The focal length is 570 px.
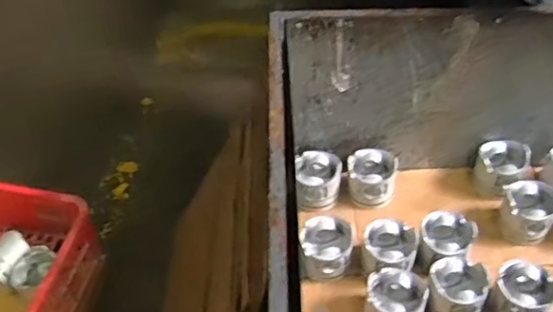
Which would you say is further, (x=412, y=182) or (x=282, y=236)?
(x=412, y=182)

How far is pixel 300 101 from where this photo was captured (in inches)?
41.09

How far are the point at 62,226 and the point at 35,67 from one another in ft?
1.48

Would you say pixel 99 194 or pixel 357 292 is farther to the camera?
pixel 99 194

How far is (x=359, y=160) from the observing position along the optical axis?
1098mm

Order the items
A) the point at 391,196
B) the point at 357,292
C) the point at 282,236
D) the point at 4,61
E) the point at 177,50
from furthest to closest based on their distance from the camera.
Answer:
the point at 177,50
the point at 4,61
the point at 391,196
the point at 357,292
the point at 282,236

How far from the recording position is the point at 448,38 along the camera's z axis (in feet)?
3.09

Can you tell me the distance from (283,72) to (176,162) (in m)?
0.77

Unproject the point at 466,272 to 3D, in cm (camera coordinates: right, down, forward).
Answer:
(31.5, 19.3, 94.3)

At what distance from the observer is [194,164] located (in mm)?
1506

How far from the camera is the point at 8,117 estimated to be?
1429mm

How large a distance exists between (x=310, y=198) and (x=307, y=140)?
11.3 cm

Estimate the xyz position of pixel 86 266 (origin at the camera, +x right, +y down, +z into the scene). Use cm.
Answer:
(-38.1, 22.3, 116.1)

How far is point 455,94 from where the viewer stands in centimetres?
103.8

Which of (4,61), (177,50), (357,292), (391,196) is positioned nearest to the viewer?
(357,292)

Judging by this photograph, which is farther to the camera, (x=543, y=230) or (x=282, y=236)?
(x=543, y=230)

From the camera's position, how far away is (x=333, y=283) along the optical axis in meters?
1.02

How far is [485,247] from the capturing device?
1.01m

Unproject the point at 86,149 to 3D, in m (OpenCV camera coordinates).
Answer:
(-0.495, -0.016, 1.509)

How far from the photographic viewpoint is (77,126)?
1.49 metres

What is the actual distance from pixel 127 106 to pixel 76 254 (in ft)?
1.74

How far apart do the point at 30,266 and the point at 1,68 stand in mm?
547

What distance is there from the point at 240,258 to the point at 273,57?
0.30m
